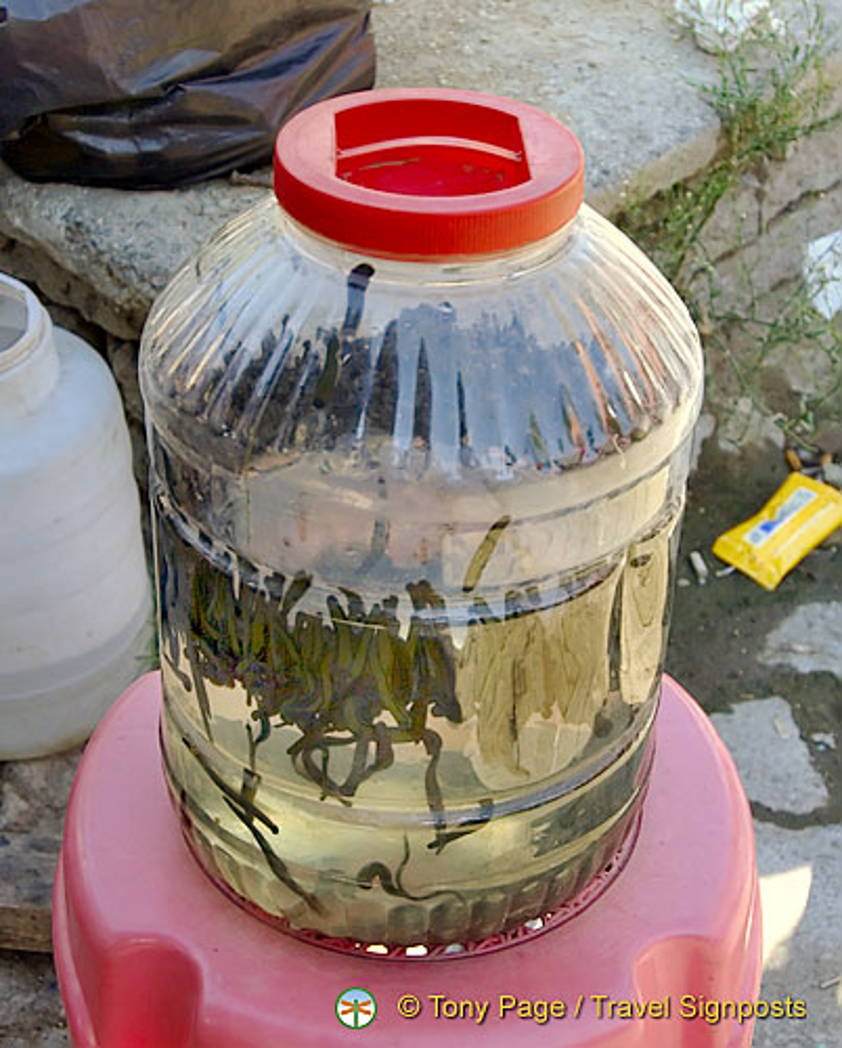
Compared with the leech at [275, 860], is the plastic jar neck at [432, 265] farther from the camera? Return a boolean.
False
So how far away from us is the red screw-on lid at [428, 172] in this picture?
77.5 cm
How far away does the large plastic jar at [417, 525] sit from the point where this was shot?
77.8 cm
What is the depth value of point [216, 659]?
83.8 cm
Tell me how far into the scene point [597, 428] sits, measured from the camera.
77.9 cm
In this picture, how far from the camera is point [533, 663]?
82.2 cm
